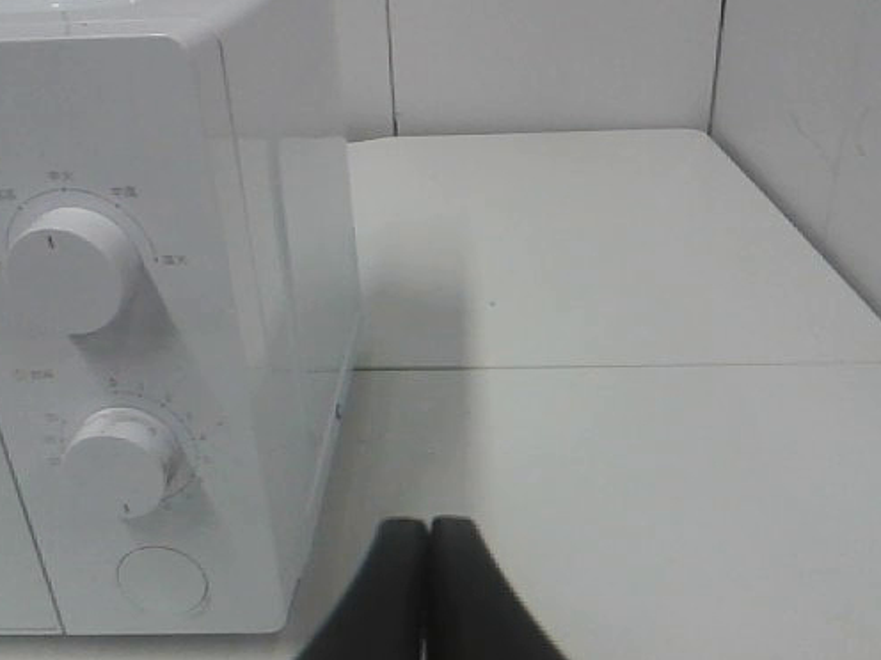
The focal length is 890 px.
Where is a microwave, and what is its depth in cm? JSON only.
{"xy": [111, 304], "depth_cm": 27.8}
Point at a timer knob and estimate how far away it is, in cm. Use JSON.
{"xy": [75, 267], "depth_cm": 27.3}
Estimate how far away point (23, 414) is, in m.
0.317
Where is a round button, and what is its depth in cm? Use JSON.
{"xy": [162, 579], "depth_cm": 35.4}
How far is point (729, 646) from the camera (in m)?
0.373
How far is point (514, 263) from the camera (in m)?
0.733
